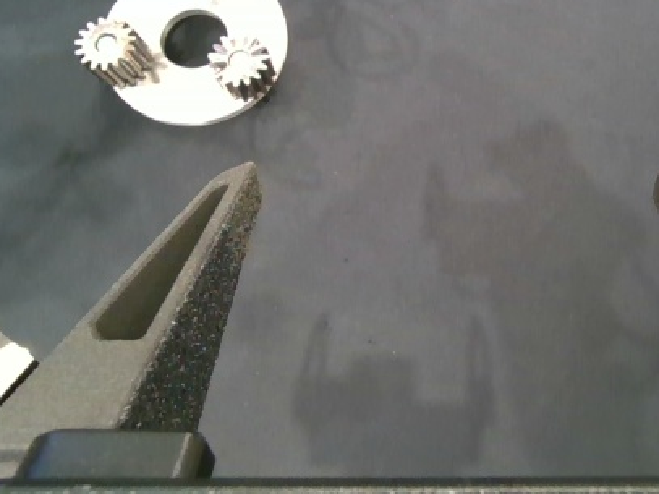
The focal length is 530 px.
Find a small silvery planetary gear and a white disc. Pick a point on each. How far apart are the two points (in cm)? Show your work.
Small silvery planetary gear: at (115, 55), depth ~ 36.4 cm
White disc: at (180, 97), depth ~ 38.4 cm
Difference across the image ~ 4.5 cm
Depth difference = 38.4 - 36.4 = 2.0 cm
Distance = sqrt(difference across the image**2 + depth difference**2) = sqrt(4.5**2 + 2.0**2) = 4.9 cm
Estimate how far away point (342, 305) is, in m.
0.362
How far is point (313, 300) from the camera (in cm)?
36.2
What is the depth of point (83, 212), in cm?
37.0
